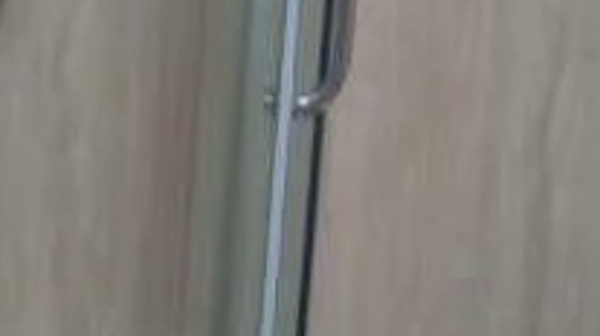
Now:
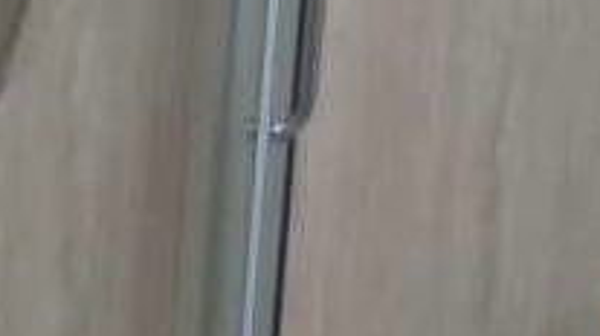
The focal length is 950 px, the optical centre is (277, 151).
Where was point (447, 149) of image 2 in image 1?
[492, 134]
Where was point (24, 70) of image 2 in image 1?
[12, 43]
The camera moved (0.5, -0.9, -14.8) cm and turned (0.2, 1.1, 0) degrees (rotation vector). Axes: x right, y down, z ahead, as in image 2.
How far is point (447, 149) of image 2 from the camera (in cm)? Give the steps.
Same point in image 1: (492, 134)
Lens distortion: small
Corrected for the turn = (492, 134) rotated by (-0.2, -1.1, 0) degrees = (473, 137)
Disparity in x = 473 - 447 = 26 px
Pixels from centre = 473 - 277 = 196 px
Depth = (focal length × move right - pixels from centre × move ahead) / disparity = (950 × 0.5 - 196 × (-14.8)) / 26 = (475 - (-2900.8)) / 26 = 3375.8 / 26 = 129.8 cm
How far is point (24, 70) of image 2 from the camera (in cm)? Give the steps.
Same point in image 1: (12, 43)
Lens distortion: small, but non-square pixels can throw off triangulation
Estimated depth ≈ 117.1 cm
